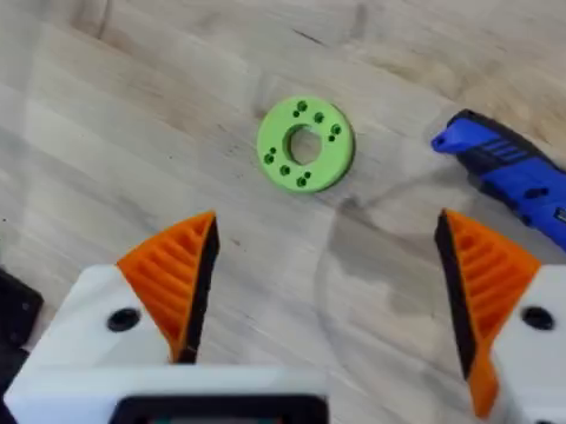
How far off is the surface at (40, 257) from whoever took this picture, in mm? I'd say 515mm.
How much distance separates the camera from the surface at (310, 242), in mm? The depth is 418mm.
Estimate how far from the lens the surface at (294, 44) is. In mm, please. Estimated at 410mm.
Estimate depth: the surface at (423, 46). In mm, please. Looks like 375mm.
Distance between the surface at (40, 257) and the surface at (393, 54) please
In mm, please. Straight line: 441mm.
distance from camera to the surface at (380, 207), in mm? Roughly 396mm from the viewpoint.
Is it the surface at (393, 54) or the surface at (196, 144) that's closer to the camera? The surface at (393, 54) is nearer the lens.
